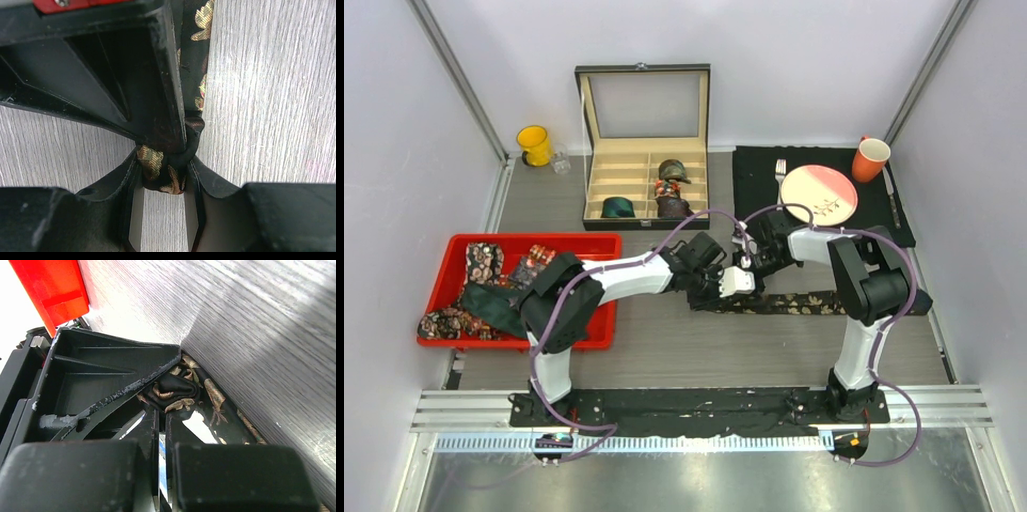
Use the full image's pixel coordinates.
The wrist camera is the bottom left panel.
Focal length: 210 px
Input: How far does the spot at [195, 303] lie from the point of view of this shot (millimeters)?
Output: Looks like 115 millimeters.
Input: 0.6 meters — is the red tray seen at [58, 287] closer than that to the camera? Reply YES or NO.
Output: YES.
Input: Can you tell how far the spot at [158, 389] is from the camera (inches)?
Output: Estimated at 5.5 inches.
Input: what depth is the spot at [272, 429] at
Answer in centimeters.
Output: Close to 11.0 centimeters.
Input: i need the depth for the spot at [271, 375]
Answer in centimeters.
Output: Around 9.3 centimeters.
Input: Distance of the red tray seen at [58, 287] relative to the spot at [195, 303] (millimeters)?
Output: Best guess: 258 millimeters.
